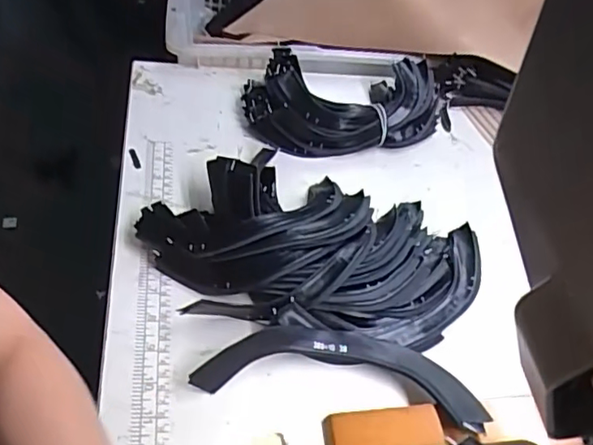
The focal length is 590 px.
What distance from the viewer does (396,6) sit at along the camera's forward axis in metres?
0.538

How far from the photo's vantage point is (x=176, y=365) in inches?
16.70

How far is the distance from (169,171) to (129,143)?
0.050 m

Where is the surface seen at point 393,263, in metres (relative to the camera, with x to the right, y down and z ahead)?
(0.078, 0.033, 0.474)

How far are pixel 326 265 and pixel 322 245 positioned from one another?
0.054ft

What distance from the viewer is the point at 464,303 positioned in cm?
47.2

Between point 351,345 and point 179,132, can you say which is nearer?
point 351,345

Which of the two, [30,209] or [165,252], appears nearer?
[165,252]

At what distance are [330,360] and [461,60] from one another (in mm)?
377

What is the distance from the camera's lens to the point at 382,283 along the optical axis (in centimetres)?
46.5

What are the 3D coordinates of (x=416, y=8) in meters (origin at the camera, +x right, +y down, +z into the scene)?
(0.114, -0.204, 0.565)

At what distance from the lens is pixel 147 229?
1.564 feet

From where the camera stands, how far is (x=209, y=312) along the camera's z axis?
1.440ft

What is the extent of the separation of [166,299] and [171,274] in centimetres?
2.2

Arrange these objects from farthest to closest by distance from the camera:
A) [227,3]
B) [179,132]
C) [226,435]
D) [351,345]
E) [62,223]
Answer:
[62,223], [227,3], [179,132], [351,345], [226,435]

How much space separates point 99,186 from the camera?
4.993 ft

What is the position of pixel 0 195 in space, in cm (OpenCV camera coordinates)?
(-81.2, -7.5, 161.8)

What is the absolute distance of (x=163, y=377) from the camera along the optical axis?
416 mm

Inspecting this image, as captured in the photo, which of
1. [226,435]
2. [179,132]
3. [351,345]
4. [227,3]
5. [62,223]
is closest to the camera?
[226,435]

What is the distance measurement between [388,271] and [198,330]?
15.6cm

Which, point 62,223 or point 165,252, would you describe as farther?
point 62,223

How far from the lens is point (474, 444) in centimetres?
38.9

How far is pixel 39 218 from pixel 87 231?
0.142 m
